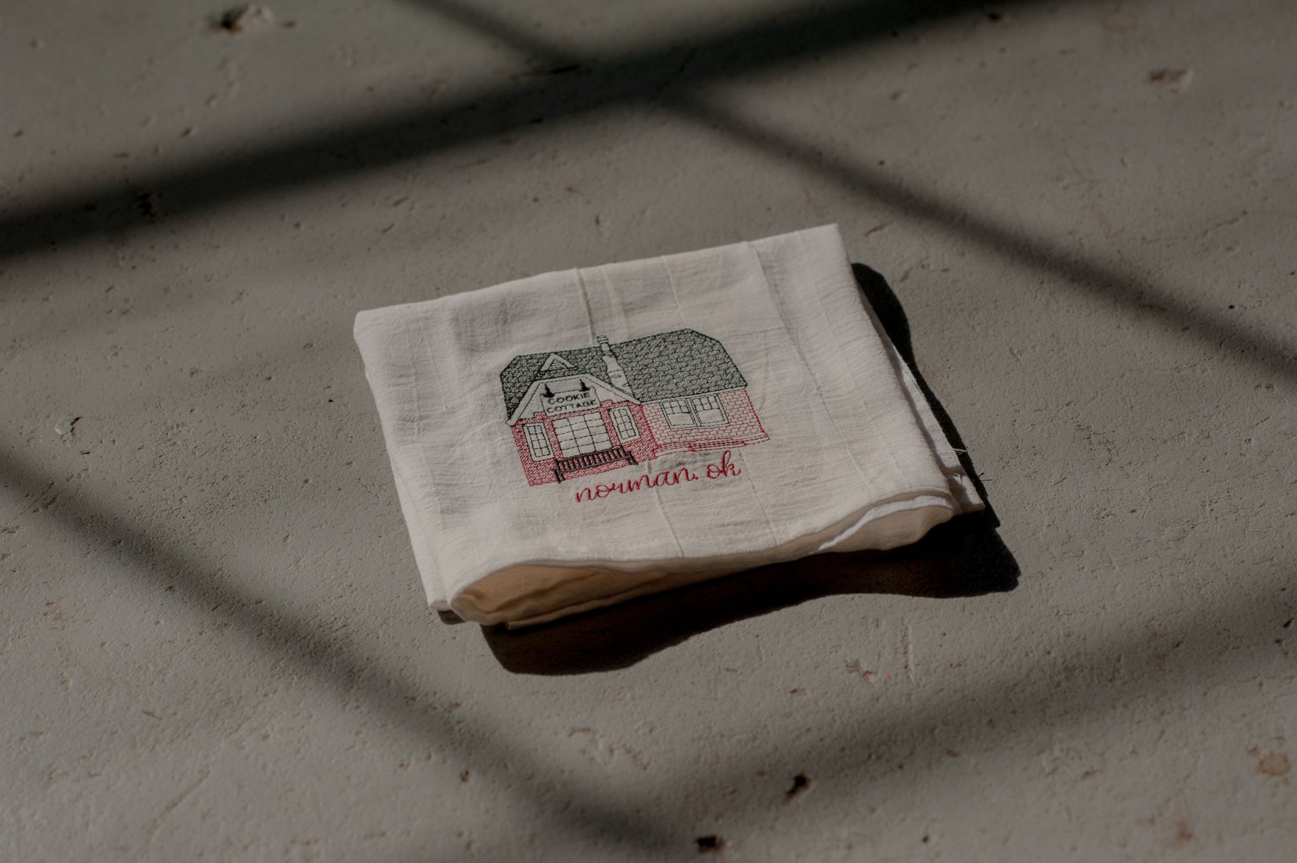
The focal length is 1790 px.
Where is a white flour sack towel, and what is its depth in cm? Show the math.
Position in the image: (651, 428)
Edge pixels: (386, 443), (926, 407)
Span in pixels = sqrt((926 - 386)^2 + (443 - 407)^2) = 541 px
Physical span ≈ 24.5 cm
Depth = focal length * physical span / span in pixels = 1790 * 24.5 / 541 = 81.1 cm
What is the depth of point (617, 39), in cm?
106.9
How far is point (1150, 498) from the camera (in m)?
0.815
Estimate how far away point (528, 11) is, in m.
1.090
